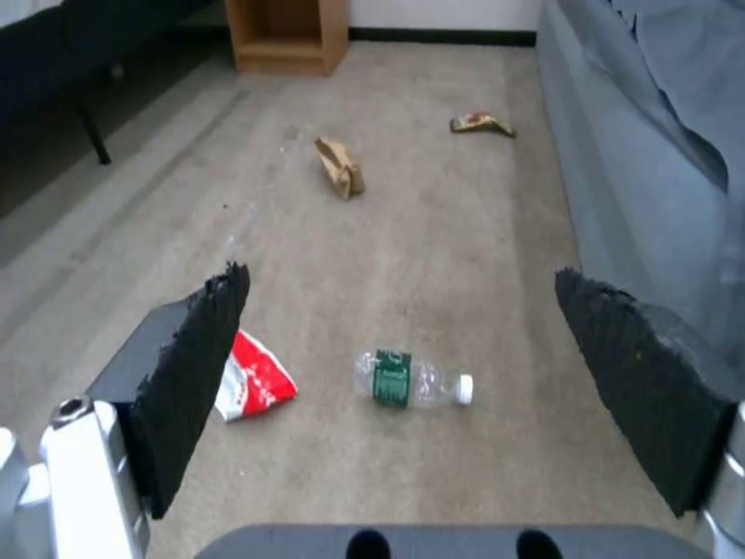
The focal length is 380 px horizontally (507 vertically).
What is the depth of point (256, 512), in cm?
50.2
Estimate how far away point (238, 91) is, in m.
1.443
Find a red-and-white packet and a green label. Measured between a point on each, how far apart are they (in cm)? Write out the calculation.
Red-and-white packet: at (257, 383), depth ~ 58.9 cm
Green label: at (391, 379), depth ~ 55.4 cm
Offset across the image ~ 20.8 cm
Depth offset = 58.9 - 55.4 = 3.5 cm
Distance = sqrt(offset across the image**2 + depth offset**2) = sqrt(20.8**2 + 3.5**2) = 21.1 cm
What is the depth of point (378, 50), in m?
1.689
